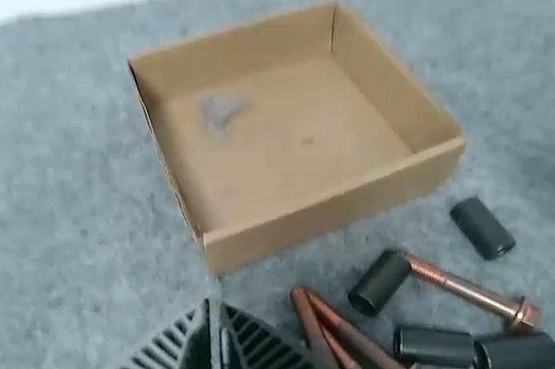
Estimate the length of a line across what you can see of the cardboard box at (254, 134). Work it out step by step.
Actual size ≈ 15.1 cm
Edge pixels: (166, 168), (410, 74)
Apparent size = √((410 − 166)² + (168 − 74)²) = 261 px
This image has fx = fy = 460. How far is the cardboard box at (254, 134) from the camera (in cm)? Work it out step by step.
Depth = focal length × actual size / apparent size = 460 × 15.1 / 261 = 26.6 cm
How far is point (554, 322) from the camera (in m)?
0.218
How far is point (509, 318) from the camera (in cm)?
21.5
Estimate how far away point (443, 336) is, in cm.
21.0
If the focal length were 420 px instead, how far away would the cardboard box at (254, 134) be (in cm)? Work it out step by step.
Depth = focal length × actual size / apparent size = 420 × 15.1 / 261 = 24.3 cm
